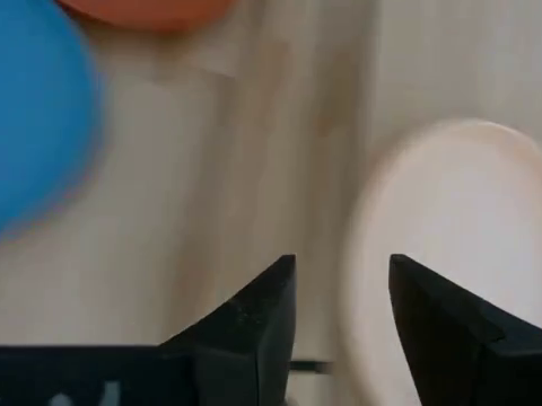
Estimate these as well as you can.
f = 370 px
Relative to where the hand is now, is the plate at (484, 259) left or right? The lateral correction needed for the plate at (484, 259) is to the right.
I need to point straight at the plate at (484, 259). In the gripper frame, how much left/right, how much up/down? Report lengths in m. The in-plane displacement from the gripper axis to the plate at (484, 259) amounts to 0.093 m right and 0.052 m down.
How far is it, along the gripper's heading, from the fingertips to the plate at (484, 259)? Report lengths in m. Along the tool axis, the plate at (484, 259) sits beyond the tool tip by 0.099 m.
